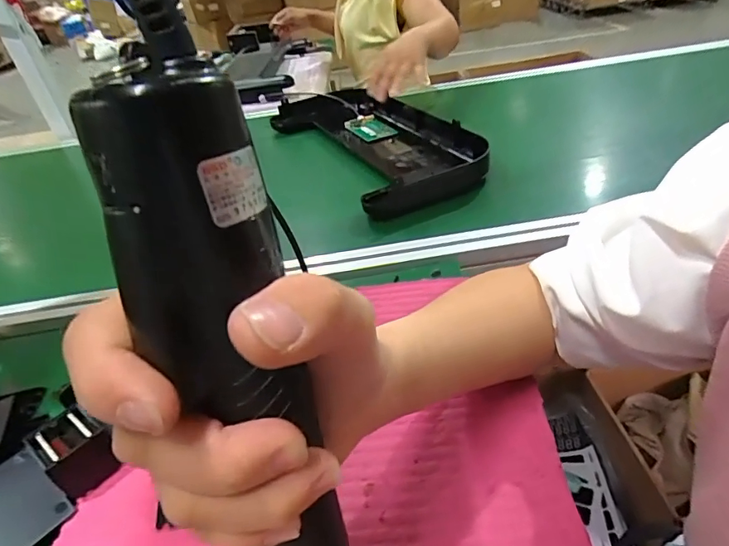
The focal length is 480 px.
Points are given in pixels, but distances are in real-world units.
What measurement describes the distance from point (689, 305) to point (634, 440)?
0.912 m

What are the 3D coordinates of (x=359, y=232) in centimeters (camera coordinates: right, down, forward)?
(-0.5, -4.9, 58.0)

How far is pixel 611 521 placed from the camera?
2.839 feet

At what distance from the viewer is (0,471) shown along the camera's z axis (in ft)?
1.175

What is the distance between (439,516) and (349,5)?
1.143 m

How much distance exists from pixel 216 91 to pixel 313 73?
1.217 meters

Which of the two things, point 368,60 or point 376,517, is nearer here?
point 376,517

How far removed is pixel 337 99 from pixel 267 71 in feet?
0.801

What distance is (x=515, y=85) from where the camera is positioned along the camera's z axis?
1039 millimetres

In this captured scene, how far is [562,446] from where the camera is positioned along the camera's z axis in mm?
978

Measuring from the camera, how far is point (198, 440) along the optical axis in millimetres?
130

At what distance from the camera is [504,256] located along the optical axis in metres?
0.527

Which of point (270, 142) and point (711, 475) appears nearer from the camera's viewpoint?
point (711, 475)

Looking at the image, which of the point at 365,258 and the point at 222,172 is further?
the point at 365,258

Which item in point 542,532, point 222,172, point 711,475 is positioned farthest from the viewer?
point 542,532

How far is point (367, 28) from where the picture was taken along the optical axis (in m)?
1.161

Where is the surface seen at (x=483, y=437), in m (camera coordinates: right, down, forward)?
(0.082, 0.113, 0.328)

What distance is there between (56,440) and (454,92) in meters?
0.899

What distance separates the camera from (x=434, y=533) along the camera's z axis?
0.281 meters

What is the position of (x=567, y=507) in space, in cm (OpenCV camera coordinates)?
(11.9, 13.7, 27.4)

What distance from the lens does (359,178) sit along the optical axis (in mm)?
742

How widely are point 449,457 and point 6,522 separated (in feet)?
0.942

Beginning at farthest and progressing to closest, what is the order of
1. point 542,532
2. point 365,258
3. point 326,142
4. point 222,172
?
point 326,142 > point 365,258 > point 542,532 > point 222,172
